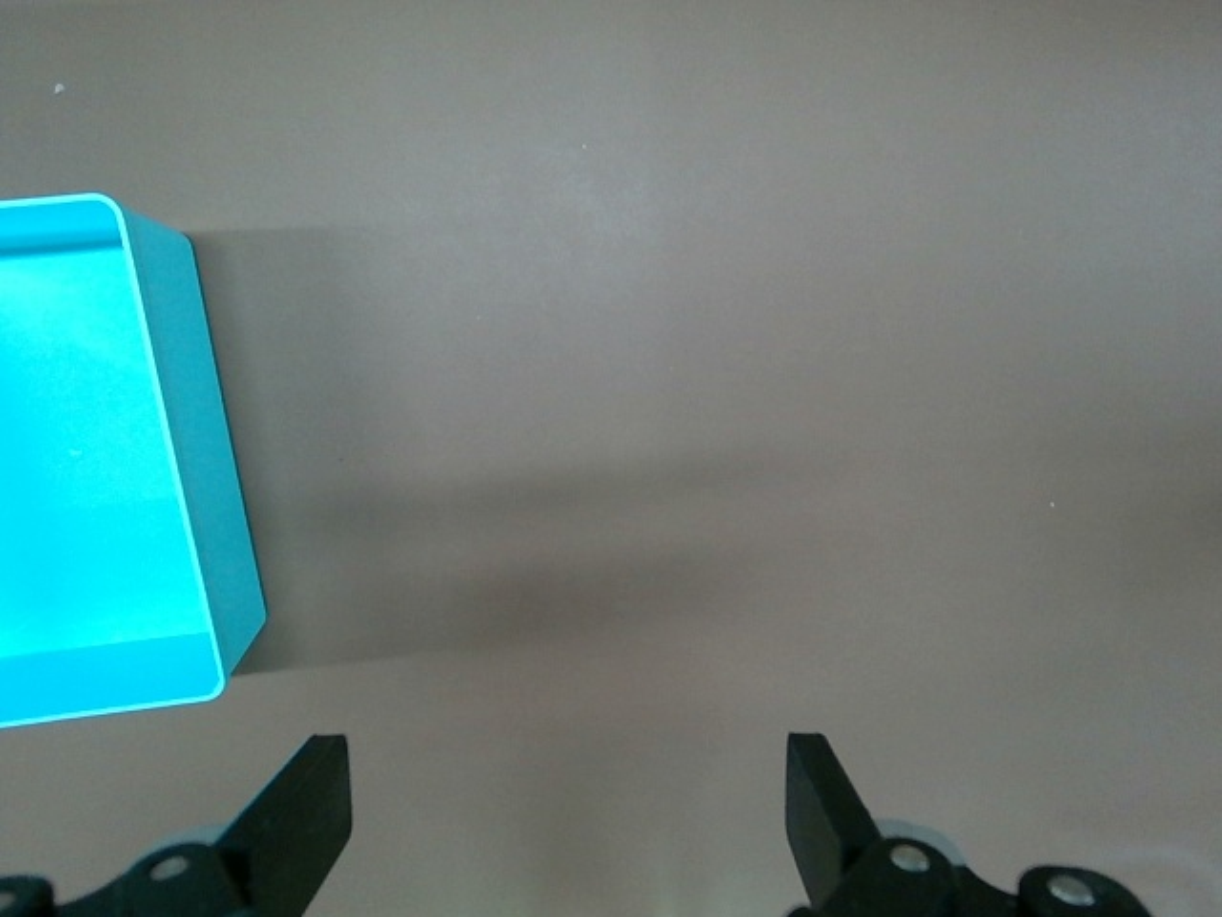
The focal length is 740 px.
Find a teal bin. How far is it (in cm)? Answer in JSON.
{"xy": [128, 574], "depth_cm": 56.8}
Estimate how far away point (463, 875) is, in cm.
64.5
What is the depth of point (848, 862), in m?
0.112
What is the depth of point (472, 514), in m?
0.579
